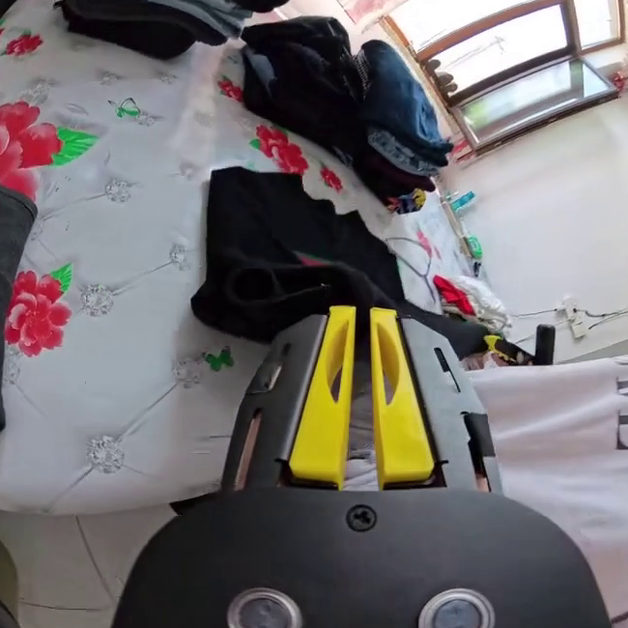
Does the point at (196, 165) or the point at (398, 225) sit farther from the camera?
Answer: The point at (398, 225)
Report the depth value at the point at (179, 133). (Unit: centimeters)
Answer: 36.0 centimeters
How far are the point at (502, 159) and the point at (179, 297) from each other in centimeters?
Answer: 269.2 centimeters
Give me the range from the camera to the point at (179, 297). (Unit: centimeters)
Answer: 30.7 centimeters
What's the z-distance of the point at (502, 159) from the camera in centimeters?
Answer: 177.8 centimeters
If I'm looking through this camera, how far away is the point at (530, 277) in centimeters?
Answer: 170.4 centimeters
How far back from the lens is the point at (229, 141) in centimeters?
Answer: 44.0 centimeters
